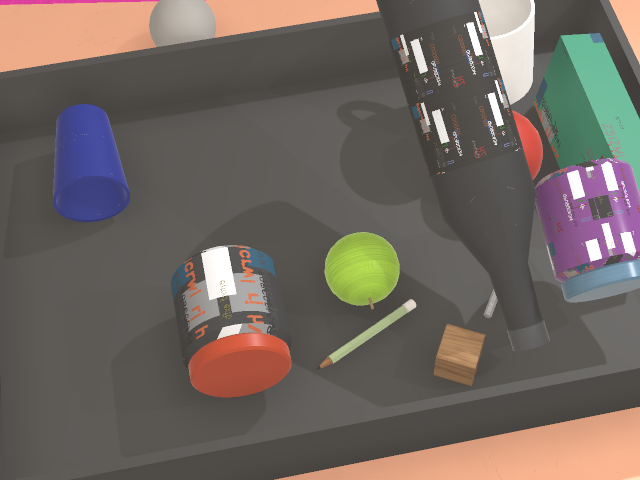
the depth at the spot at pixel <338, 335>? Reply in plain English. Estimated at 96.5cm.
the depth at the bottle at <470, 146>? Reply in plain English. Estimated at 87.0cm.
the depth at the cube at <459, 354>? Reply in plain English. Estimated at 91.8cm.
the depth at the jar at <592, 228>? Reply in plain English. Estimated at 87.0cm.
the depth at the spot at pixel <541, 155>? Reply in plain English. Estimated at 100.3cm.
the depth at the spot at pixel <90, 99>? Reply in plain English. Estimated at 107.8cm.
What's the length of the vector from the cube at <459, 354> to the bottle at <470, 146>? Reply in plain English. 16.8cm
